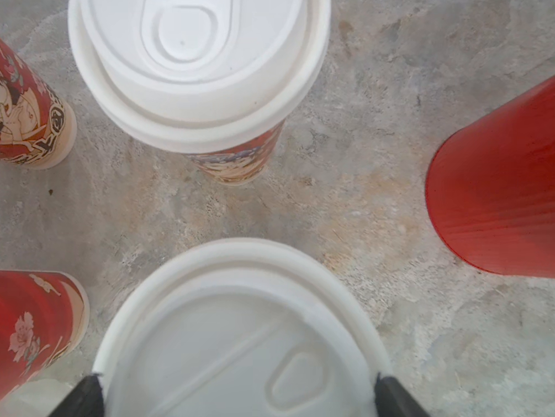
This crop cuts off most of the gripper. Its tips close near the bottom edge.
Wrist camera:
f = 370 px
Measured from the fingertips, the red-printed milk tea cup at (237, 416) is 12 millimetres away.
